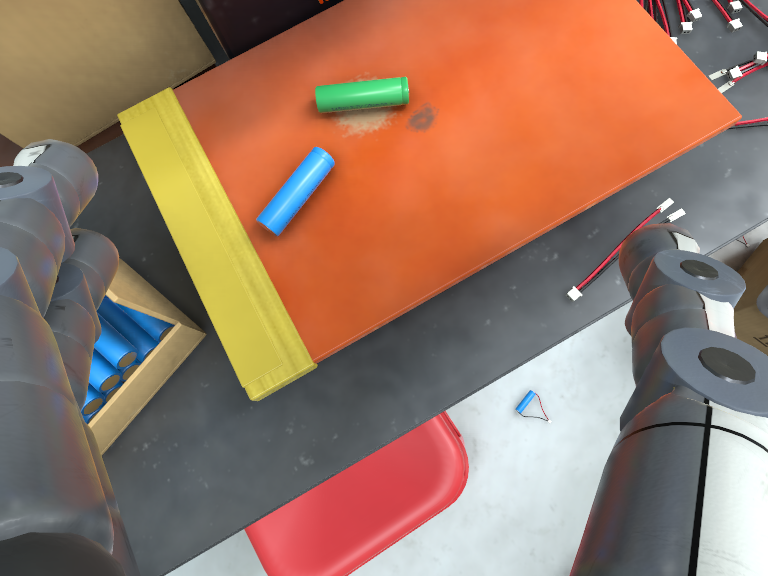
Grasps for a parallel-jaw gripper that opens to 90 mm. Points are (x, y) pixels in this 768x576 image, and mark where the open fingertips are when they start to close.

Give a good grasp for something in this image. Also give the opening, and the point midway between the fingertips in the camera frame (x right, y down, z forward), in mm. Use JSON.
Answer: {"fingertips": [[273, 178], [325, 213]], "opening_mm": 36, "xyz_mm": [-45, -48, 257]}

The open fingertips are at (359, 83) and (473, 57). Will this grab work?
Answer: No

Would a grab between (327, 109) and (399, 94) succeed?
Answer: No

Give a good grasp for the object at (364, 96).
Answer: [[361, 76], [365, 128]]

